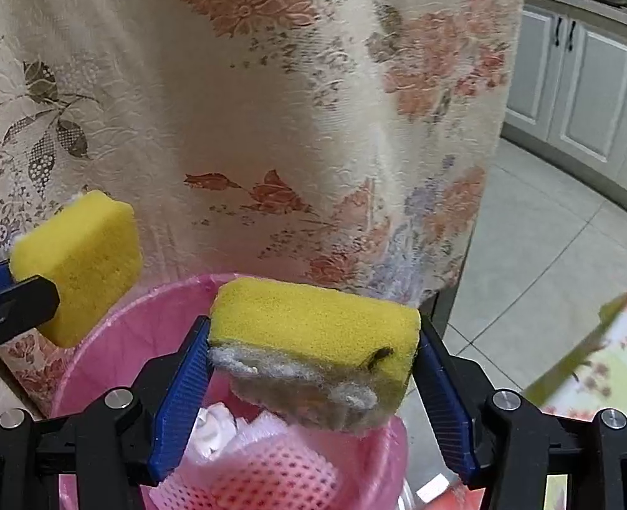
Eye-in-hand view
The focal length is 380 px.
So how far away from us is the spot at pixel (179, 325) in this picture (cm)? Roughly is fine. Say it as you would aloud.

Thirty-two centimetres.

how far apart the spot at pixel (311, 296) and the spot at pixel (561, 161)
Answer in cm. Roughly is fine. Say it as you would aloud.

One hundred eighty centimetres.

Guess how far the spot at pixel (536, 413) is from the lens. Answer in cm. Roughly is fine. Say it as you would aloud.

Seven centimetres.

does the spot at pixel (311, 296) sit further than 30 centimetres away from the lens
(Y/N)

N.

